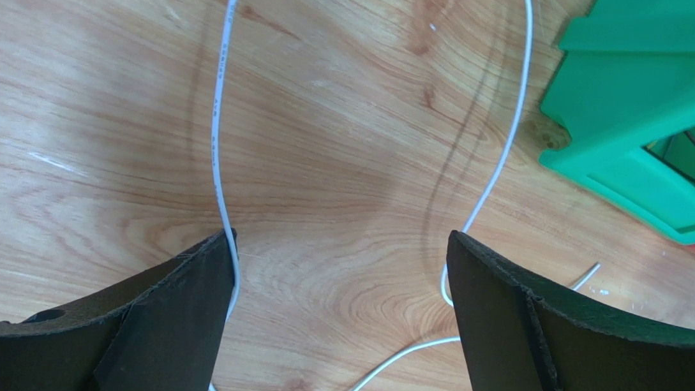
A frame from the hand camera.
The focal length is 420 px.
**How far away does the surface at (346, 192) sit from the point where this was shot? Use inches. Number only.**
6.6

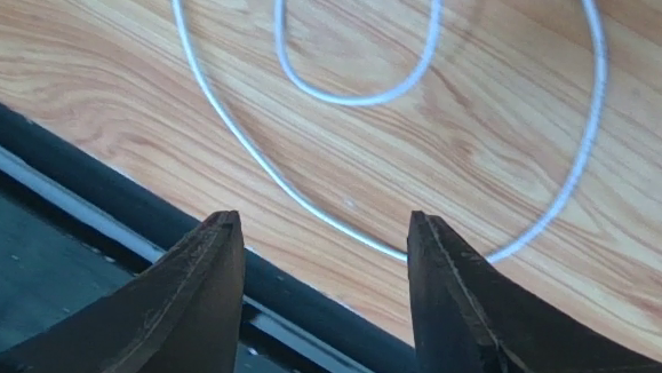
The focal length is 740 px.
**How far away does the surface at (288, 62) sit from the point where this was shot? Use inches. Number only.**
8.3

